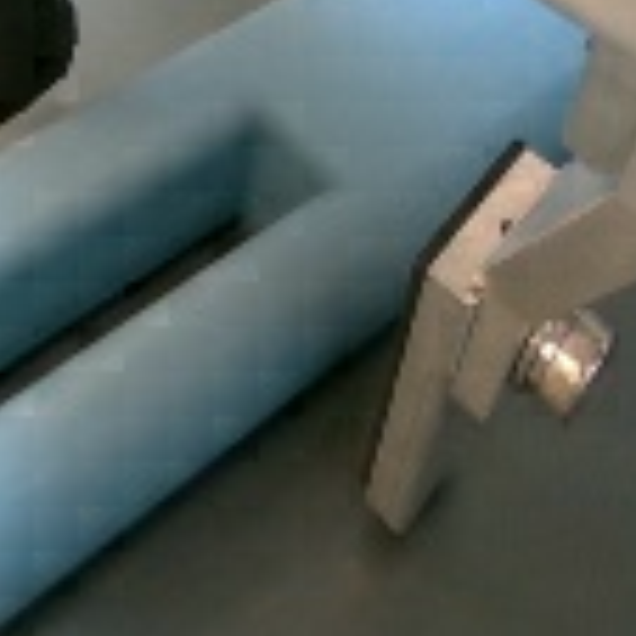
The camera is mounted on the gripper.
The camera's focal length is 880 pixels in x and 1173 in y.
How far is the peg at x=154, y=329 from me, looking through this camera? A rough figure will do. Looks like 12 cm.
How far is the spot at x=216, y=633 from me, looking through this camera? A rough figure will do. Looks like 12 cm.
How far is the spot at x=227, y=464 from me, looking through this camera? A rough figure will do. Looks like 14 cm.
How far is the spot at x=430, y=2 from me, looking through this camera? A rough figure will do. Looks like 17 cm.
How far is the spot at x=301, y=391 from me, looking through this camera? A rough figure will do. Looks like 14 cm.
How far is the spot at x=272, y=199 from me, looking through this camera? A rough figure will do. Looks like 16 cm.
